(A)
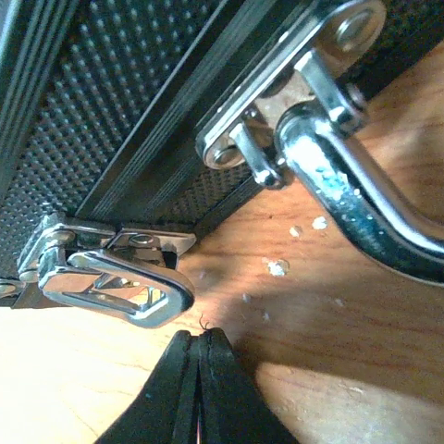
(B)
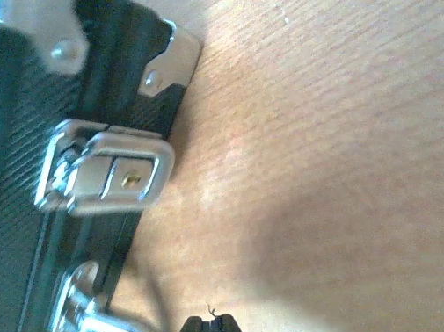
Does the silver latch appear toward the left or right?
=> left
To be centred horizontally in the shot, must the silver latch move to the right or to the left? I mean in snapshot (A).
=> right
